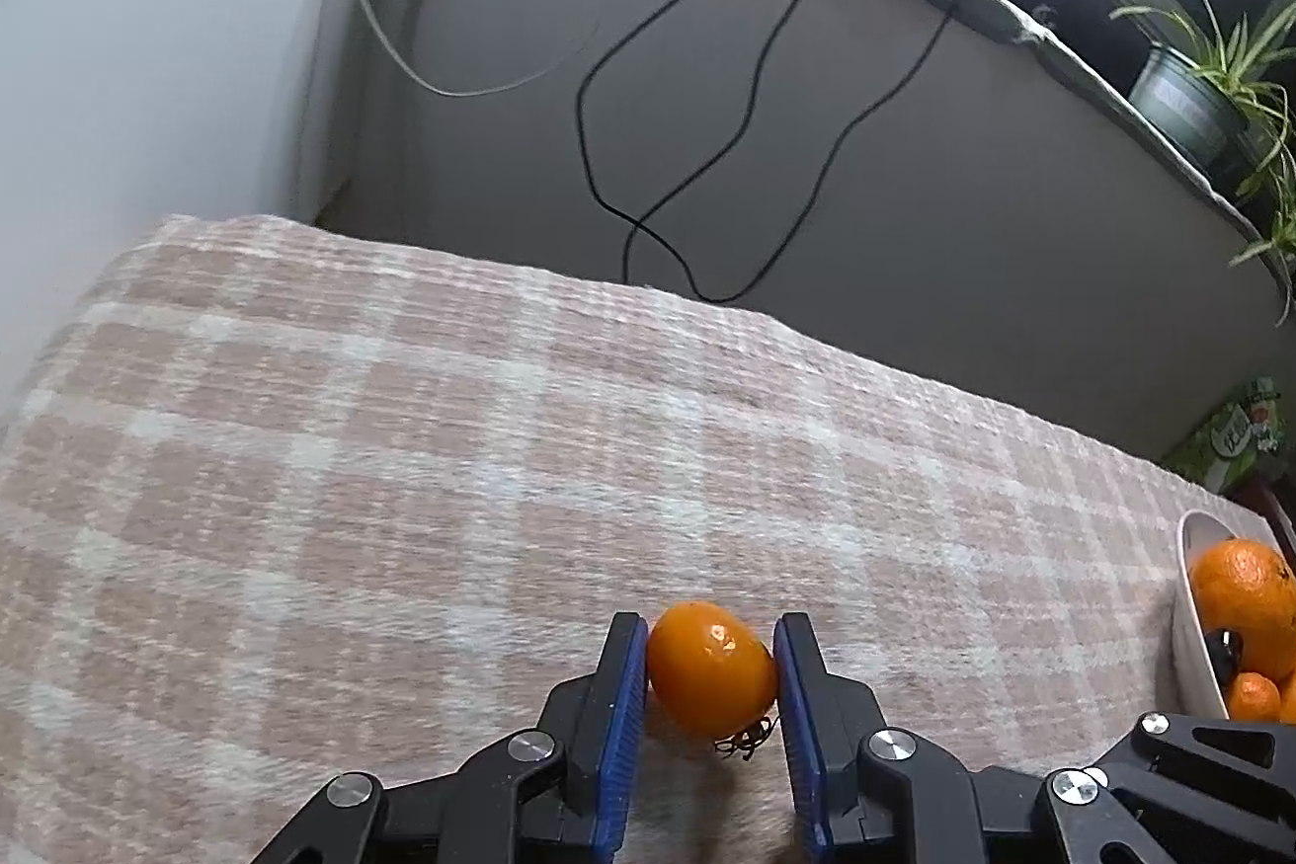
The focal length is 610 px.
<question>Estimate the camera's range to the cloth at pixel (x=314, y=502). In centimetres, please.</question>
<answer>11.8 cm</answer>
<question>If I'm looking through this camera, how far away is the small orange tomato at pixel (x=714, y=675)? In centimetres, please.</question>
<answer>10.9 cm</answer>
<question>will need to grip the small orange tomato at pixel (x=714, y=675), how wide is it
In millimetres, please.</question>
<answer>28 mm</answer>
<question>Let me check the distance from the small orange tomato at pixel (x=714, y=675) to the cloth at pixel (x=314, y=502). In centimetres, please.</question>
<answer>9.7 cm</answer>
